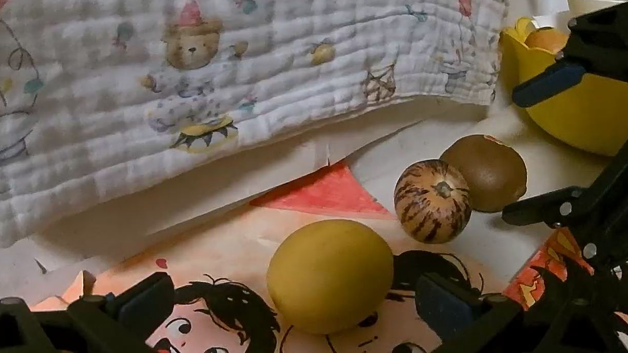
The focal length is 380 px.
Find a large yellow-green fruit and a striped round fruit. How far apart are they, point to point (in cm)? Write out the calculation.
Large yellow-green fruit: pixel (329, 278), depth ≈ 16.3 cm
Striped round fruit: pixel (432, 195), depth ≈ 21.0 cm
Offset across the image ≈ 7.3 cm
Depth offset = 21.0 - 16.3 = 4.7 cm
Distance = √(offset across the image² + depth offset²) = √(7.3² + 4.7²) = 8.7 cm
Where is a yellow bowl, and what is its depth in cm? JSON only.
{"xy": [593, 116], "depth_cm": 24.4}
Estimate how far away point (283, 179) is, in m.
0.245
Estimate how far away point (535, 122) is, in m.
0.346
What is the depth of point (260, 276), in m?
0.224
